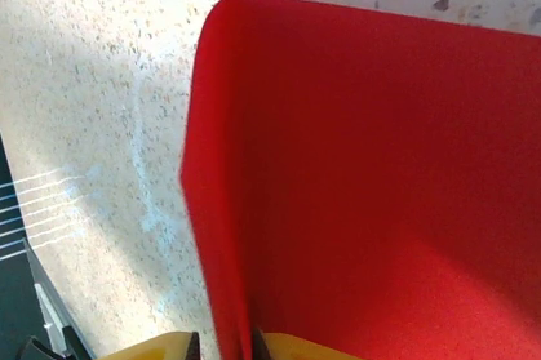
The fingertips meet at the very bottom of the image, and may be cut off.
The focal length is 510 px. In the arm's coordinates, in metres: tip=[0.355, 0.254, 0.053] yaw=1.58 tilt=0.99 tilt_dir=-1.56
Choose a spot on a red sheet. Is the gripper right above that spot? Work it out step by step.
Red sheet: at (407, 185)
Where the gripper would land: (374, 279)
Error right in the picture ≈ 0.004 m
Error up in the picture ≈ 0.025 m
Picture right, in the arm's axes = (cos(yaw), sin(yaw)) = (cos(1.58), sin(1.58)) = (-0.009, 1.000)
Picture up, in the arm's axes = (-sin(yaw), cos(yaw)) = (-1.000, -0.009)
Move = error right · picture right + error up · picture up = 0.004 · (-0.009, 1.000) + 0.025 · (-1.000, -0.009) = (-0.025, 0.004) m
Goal = tip + move = (0.355, 0.254) + (-0.025, 0.004) = (0.330, 0.258) m
Distance to move = √((-0.025)² + 0.004²) = 0.025 m
Lined up (within 0.02 m)? 0.025 ≥ 0.02, so no
